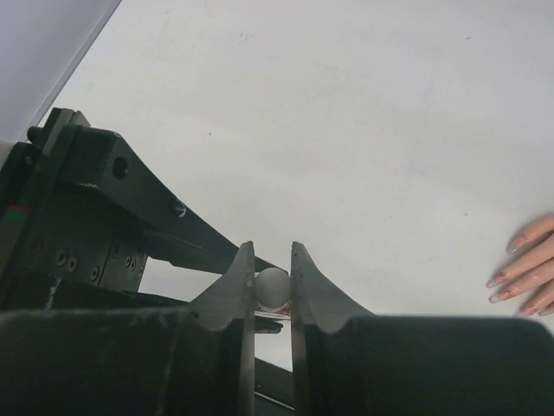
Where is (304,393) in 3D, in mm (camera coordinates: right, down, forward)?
(6, 39, 72)

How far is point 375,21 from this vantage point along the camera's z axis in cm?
57.0

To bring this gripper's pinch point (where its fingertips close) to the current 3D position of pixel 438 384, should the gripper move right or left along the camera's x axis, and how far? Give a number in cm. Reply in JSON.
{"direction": "right", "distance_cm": 1.6}

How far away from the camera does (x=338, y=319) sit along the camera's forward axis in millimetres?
73

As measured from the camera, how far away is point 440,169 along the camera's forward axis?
18.44 inches

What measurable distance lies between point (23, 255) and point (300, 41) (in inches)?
22.61

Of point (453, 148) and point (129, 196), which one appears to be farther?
point (453, 148)

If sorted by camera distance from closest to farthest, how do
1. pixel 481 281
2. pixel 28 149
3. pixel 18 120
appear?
pixel 28 149 < pixel 481 281 < pixel 18 120

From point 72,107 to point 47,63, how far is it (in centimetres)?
14.3

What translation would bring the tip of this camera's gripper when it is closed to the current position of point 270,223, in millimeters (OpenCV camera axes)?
(-9, -3, 314)

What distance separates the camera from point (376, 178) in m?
0.472

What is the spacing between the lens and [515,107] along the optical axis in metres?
0.491

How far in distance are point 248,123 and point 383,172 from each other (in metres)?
0.214

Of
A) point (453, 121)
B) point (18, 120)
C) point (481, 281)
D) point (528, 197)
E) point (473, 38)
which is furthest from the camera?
point (18, 120)

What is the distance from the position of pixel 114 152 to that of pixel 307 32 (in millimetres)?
556

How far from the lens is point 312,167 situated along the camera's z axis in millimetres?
486

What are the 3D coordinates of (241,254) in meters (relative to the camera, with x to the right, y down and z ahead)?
(-0.014, 0.016, 0.128)

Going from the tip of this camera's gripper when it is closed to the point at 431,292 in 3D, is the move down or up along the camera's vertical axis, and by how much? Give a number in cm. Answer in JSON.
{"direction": "down", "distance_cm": 8.1}

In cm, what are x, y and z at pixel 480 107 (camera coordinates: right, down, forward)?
(30.1, -15.6, 49.6)

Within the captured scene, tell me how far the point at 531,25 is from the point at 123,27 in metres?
0.701

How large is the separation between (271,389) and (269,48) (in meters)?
0.517

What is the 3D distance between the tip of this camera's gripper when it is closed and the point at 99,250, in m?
0.072

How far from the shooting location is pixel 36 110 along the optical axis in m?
0.628

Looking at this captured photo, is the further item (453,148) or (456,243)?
(453,148)

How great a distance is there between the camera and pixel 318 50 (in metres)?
0.559

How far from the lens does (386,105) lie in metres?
0.511

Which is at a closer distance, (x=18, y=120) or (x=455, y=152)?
(x=455, y=152)
